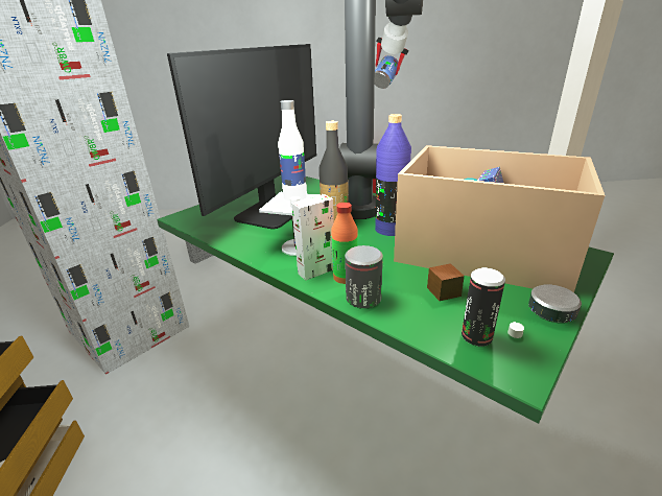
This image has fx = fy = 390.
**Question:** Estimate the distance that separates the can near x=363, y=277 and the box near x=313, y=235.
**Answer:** The distance is about 166 mm.

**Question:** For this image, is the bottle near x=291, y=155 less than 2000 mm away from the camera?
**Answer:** Yes.

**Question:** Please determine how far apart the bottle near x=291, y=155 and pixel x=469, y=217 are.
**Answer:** Estimated: 424 mm.

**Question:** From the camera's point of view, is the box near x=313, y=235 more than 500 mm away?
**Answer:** Yes.

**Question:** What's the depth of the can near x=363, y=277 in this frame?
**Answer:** The camera is 743 mm from the can near x=363, y=277.

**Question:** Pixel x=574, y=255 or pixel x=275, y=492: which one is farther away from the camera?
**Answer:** Pixel x=275, y=492.

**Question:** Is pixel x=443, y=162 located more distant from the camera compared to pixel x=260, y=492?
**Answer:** No.

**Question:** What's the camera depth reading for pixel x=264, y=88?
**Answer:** The depth is 1077 mm.

